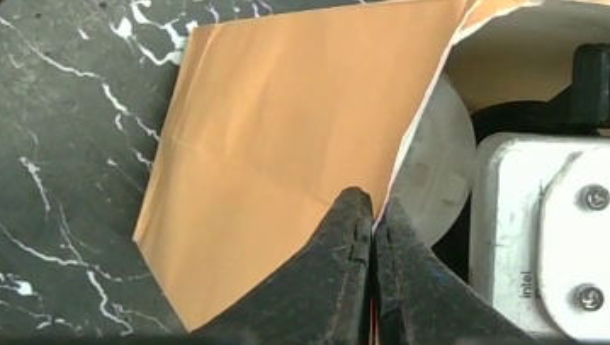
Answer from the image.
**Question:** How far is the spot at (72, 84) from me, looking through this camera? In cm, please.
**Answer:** Approximately 36 cm.

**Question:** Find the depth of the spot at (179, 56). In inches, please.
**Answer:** Its depth is about 15 in.

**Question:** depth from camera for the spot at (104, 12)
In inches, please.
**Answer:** 14 in from the camera.

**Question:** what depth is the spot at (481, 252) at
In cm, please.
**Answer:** 15 cm from the camera.

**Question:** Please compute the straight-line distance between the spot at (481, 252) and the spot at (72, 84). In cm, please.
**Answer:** I'd say 26 cm.

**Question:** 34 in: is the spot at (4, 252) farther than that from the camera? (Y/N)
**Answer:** N

